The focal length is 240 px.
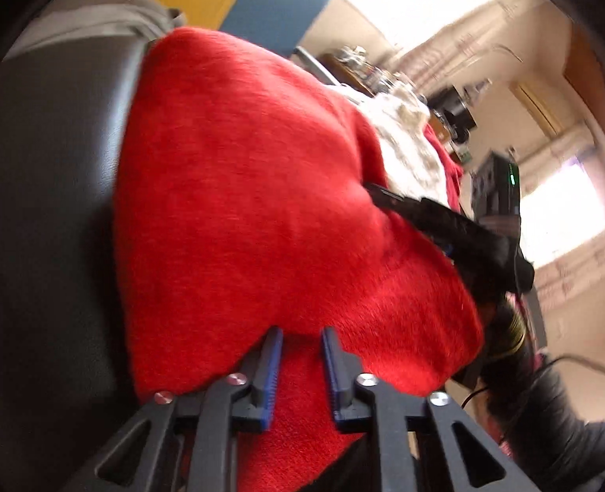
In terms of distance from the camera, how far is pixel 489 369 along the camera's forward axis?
15.1 cm

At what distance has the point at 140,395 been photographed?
0.209 feet

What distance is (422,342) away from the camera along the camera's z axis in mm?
137

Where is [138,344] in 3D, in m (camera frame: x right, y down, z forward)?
(-0.062, 0.035, 0.070)

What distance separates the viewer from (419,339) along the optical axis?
0.449 feet

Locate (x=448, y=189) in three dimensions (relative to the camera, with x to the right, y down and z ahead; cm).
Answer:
(31.5, -12.8, 44.8)

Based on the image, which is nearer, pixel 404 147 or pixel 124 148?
pixel 124 148

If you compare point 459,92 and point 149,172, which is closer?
point 149,172

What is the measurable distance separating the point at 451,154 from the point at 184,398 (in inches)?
114.94

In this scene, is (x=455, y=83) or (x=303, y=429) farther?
(x=455, y=83)

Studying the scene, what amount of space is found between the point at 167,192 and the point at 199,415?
3.01 inches

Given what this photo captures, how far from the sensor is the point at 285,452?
7.5cm

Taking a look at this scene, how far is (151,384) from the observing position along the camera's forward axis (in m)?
0.066

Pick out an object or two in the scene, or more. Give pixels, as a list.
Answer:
- black padded table [50, 190]
- red sweater [247, 198]

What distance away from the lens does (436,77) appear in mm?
1238

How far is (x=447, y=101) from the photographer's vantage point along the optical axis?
183.3 centimetres

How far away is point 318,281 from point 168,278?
0.242ft

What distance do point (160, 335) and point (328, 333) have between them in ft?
0.249
